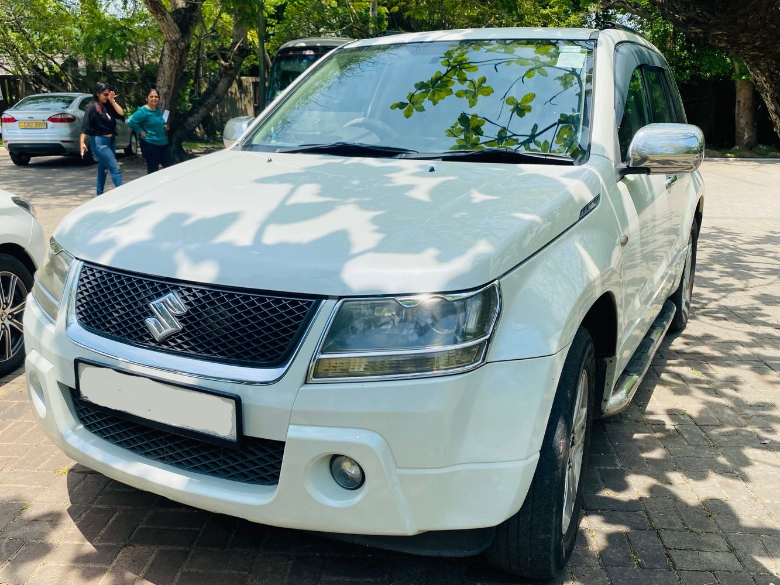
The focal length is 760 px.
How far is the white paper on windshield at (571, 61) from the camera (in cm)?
372.7
